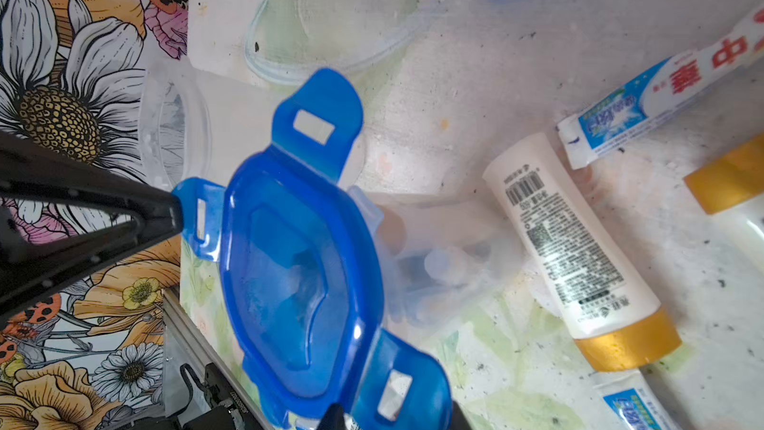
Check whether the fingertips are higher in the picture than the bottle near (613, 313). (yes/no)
No.
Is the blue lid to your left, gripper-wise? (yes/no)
Yes.
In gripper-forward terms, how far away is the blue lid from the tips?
3.7 cm forward.
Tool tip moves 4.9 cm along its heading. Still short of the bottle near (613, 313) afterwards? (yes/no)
Yes.
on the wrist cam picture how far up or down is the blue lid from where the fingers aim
Looks like 3.6 cm up.
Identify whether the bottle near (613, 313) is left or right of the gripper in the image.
Right.
